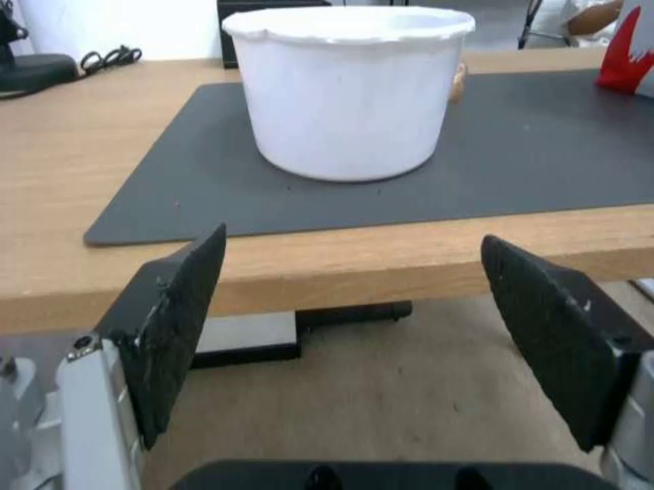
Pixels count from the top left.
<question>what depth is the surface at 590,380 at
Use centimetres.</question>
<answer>It's 8.0 cm away.</answer>
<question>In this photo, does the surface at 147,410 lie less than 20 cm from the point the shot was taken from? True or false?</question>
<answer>true</answer>
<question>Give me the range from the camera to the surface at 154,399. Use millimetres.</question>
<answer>About 83 mm from the camera.</answer>
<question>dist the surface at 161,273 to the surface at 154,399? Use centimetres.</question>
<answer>Approximately 2.6 cm.</answer>
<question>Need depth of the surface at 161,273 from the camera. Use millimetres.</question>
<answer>Its depth is about 95 mm.</answer>
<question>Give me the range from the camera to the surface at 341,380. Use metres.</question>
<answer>The surface at 341,380 sits about 1.131 m away.</answer>
